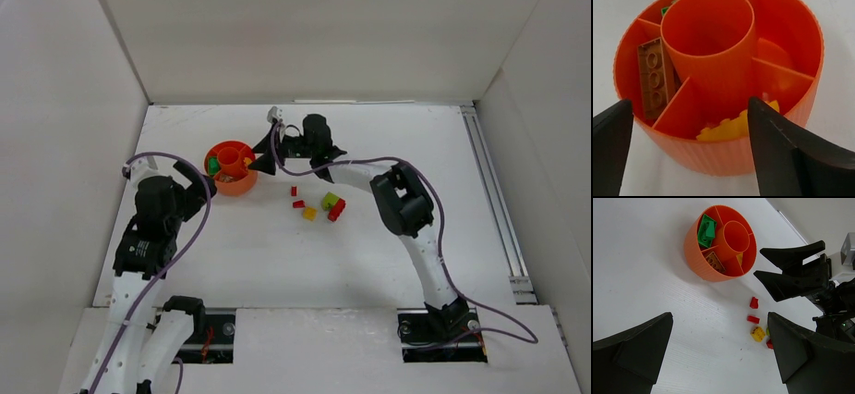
side offset from the jaws to the brown brick at <656, 76> (centimetres): left by 3.0
required lateral move for the yellow brick at <728, 127>: right
the bowl at <713, 157> left or right of hand: right
the brown brick at <656, 76> depth along approach from the jaw tips (centimetres): 6.7
